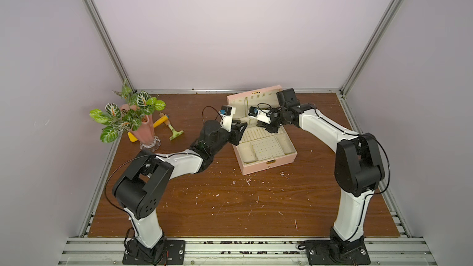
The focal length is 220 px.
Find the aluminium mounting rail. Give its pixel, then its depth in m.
(279, 255), 0.754 m
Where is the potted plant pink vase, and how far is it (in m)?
(134, 114), 0.871 m
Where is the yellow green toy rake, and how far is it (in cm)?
(175, 133), 106.6 cm
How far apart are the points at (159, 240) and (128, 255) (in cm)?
19.3
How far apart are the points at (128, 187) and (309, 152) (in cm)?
77.1
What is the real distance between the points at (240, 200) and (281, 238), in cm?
18.8
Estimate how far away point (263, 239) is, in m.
0.776
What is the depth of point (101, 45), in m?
1.003
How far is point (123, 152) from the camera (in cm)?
100.7
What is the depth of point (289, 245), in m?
0.777
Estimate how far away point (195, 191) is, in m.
0.890
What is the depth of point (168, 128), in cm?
107.8
